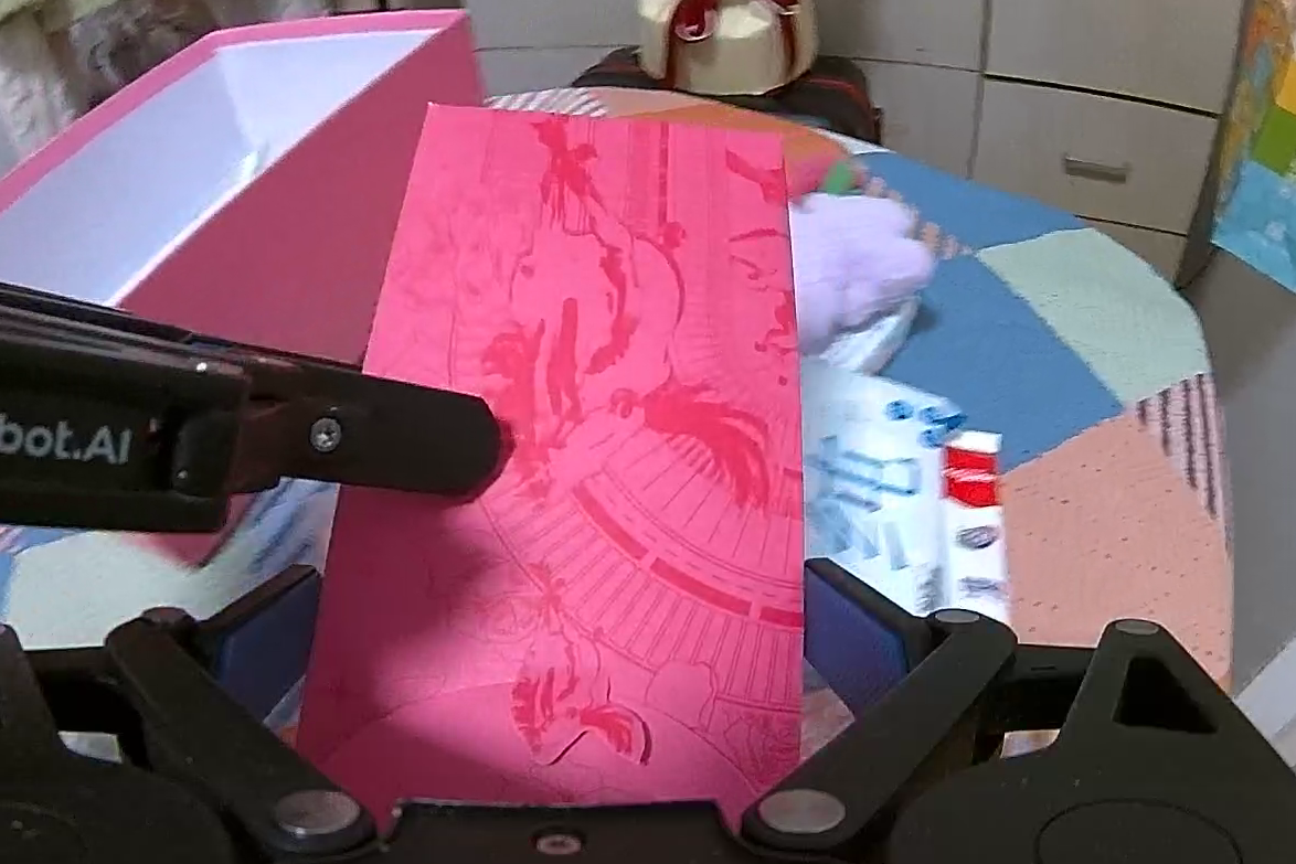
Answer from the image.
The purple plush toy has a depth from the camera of 31.4 centimetres.
